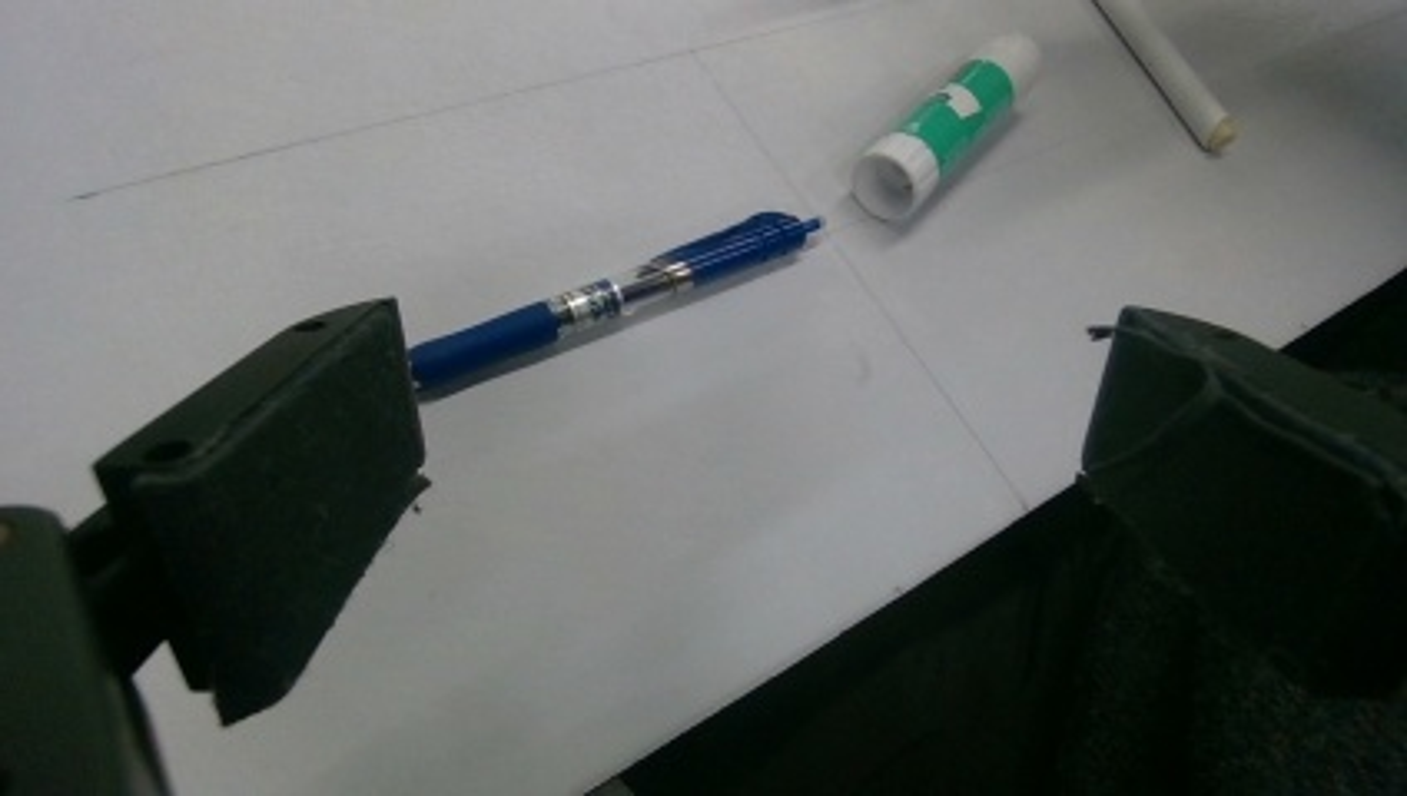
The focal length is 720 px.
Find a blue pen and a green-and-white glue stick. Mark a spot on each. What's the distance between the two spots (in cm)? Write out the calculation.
Blue pen: at (764, 240), depth ≈ 22.4 cm
Green-and-white glue stick: at (900, 167), depth ≈ 22.9 cm
Difference across the image ≈ 5.0 cm
Depth difference = 22.9 − 22.4 = 0.5 cm
Distance = √(difference across the image² + depth difference²) = √(5.0² + 0.5²) = 5.0 cm
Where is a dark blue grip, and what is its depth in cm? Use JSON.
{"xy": [456, 356], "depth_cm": 18.6}
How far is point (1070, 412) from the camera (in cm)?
22.7
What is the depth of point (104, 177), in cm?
19.9
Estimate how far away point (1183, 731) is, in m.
0.200
